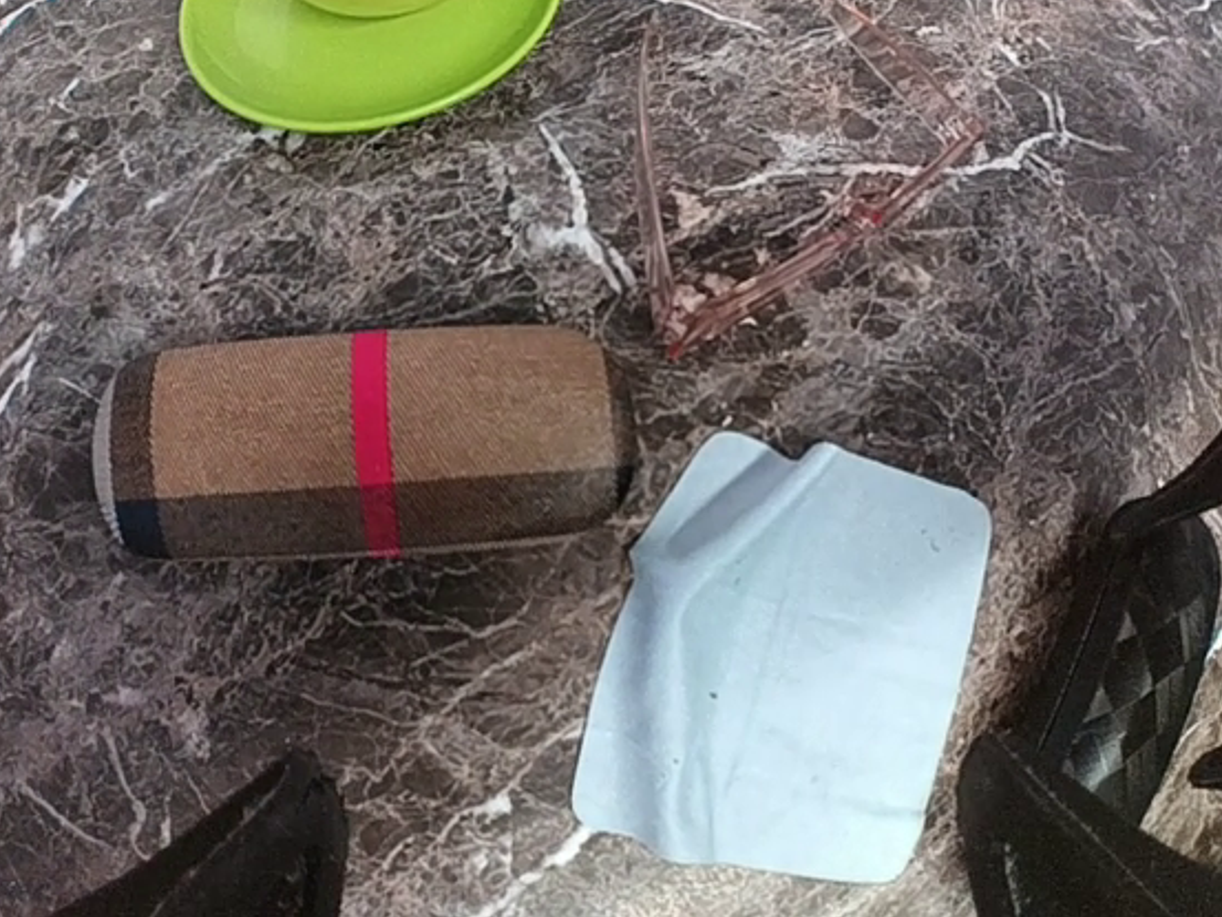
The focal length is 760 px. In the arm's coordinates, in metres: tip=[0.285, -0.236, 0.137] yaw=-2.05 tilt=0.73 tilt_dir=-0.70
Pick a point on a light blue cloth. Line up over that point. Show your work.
Light blue cloth: pixel (785, 657)
Where the gripper would land: (569, 698)
Offset right in the image ≈ 0.066 m
Offset up in the image ≈ 0.011 m
Image right, in the arm's axes = (cos(yaw), sin(yaw)) = (cos(-2.05), sin(-2.05)) = (-0.461, -0.887)
Image up, in the arm's axes = (-sin(yaw), cos(yaw)) = (0.887, -0.461)
Move = offset right × image right + offset up × image up = 0.066 × (-0.461, -0.887) + 0.011 × (0.887, -0.461) = (-0.021, -0.064) m
Target = tip + move = (0.285, -0.236) + (-0.021, -0.064) = (0.264, -0.300) m
Distance to move = √((-0.021)² + (-0.064)²) = 0.067 m
Lined up before the move (within 0.02 m)? 0.067 ≥ 0.02, so no
